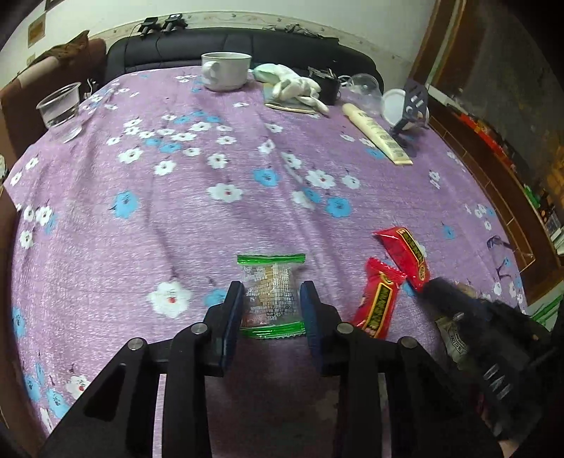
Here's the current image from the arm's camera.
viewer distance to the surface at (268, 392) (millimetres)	95
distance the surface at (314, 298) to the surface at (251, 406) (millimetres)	71
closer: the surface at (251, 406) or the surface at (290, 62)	surface at (251, 406)
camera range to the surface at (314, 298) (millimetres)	99
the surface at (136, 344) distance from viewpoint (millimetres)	63
